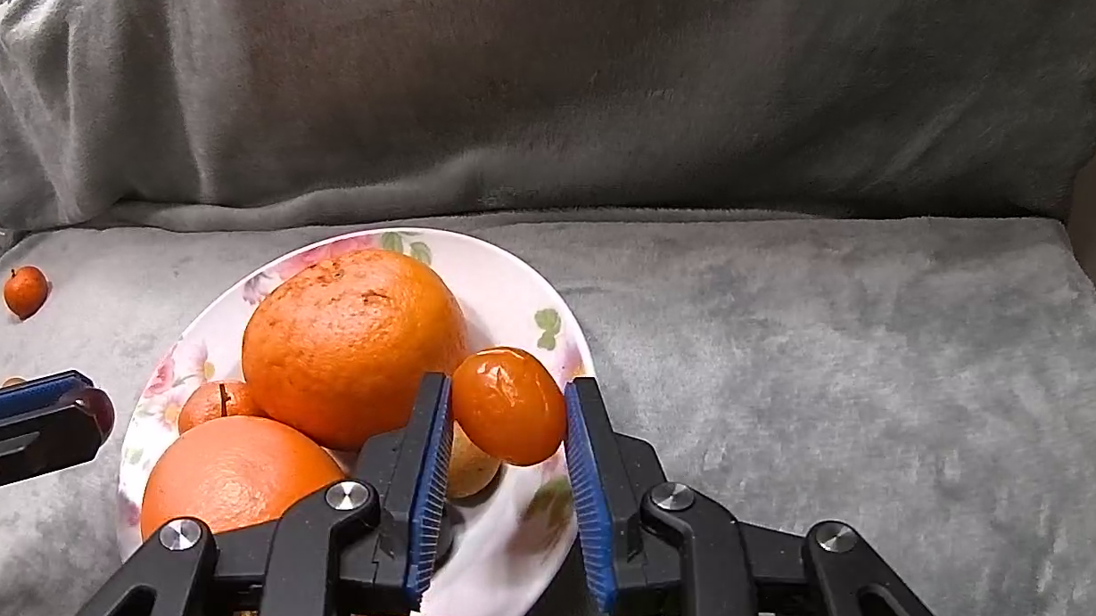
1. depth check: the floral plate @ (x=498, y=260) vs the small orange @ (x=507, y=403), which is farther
the floral plate
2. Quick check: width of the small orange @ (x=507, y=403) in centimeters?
2.8 centimeters
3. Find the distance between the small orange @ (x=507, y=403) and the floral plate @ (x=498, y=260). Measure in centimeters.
9.0 centimeters
